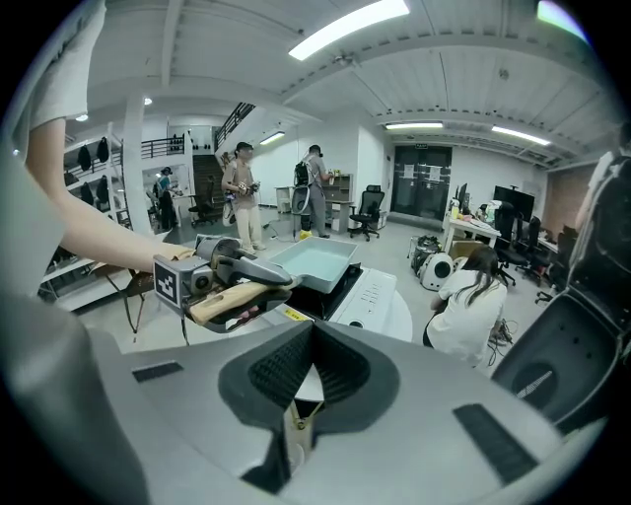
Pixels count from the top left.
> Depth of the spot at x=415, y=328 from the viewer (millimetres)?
974
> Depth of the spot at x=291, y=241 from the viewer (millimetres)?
2768
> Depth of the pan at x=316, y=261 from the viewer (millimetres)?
389
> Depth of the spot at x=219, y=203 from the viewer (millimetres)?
4039
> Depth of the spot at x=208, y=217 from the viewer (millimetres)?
3003
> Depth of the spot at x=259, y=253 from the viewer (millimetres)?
2255
